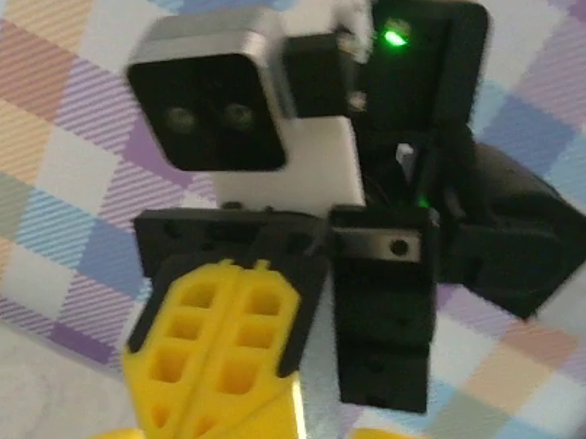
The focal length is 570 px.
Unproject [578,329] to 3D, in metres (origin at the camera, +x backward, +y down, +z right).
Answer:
(-0.296, 0.056, 0.143)

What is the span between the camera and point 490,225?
0.252 m

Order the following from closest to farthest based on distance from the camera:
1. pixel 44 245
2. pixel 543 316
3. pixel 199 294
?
pixel 199 294 → pixel 543 316 → pixel 44 245

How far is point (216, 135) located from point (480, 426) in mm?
762

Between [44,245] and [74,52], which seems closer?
[74,52]

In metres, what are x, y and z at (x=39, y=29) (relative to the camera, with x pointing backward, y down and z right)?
(-0.611, -0.209, -0.279)

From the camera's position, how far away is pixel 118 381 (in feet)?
2.300

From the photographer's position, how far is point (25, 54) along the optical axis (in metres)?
0.622

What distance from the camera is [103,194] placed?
2.249 feet

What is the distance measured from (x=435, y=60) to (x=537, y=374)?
2.135 ft

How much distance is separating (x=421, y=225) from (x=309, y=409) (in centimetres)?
6.9

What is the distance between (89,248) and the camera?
714 millimetres

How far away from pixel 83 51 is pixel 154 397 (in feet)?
1.870

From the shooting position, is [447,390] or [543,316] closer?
[543,316]

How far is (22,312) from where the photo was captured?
2.481 ft

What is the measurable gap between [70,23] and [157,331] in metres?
0.557

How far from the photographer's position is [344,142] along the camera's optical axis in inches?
6.81

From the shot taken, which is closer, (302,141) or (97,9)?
(302,141)

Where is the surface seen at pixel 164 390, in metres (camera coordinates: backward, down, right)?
(-0.138, 0.043, -0.032)

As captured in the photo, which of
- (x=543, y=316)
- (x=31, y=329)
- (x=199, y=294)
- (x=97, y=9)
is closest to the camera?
(x=199, y=294)

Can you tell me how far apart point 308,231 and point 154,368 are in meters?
0.061

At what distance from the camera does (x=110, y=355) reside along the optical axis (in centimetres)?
77.8

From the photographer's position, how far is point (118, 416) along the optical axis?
65.5cm
